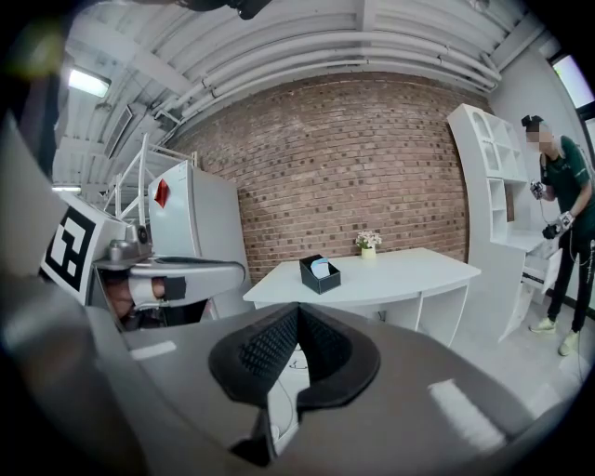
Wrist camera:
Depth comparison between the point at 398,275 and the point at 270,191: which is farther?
the point at 270,191
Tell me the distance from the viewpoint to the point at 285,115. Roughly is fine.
105 cm
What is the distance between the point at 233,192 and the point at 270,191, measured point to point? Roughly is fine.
32 cm
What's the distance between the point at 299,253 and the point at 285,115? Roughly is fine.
126 cm
